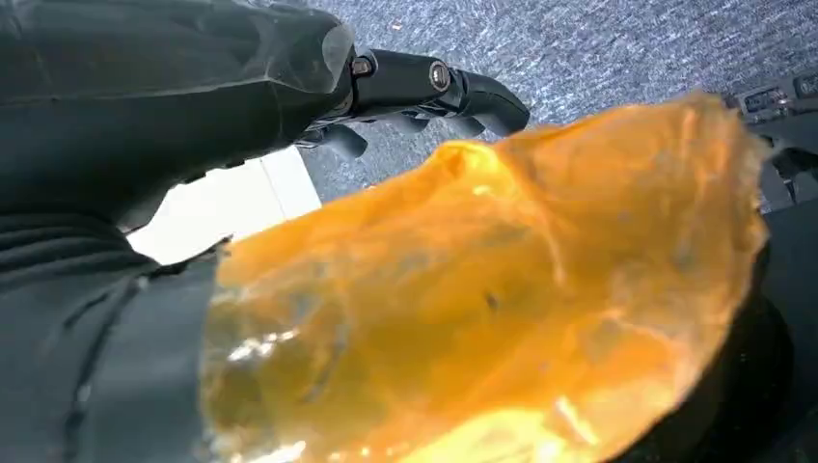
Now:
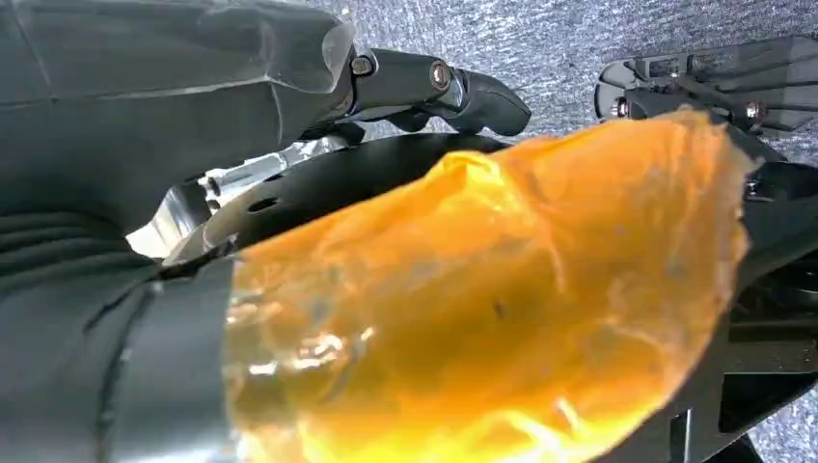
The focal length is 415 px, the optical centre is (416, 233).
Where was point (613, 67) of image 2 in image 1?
hidden
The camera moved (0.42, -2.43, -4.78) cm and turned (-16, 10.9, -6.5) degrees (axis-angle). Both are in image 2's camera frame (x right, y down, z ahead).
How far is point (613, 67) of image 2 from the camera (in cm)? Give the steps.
Same point in image 1: hidden, so can't triangulate
Depth ≈ 49.6 cm
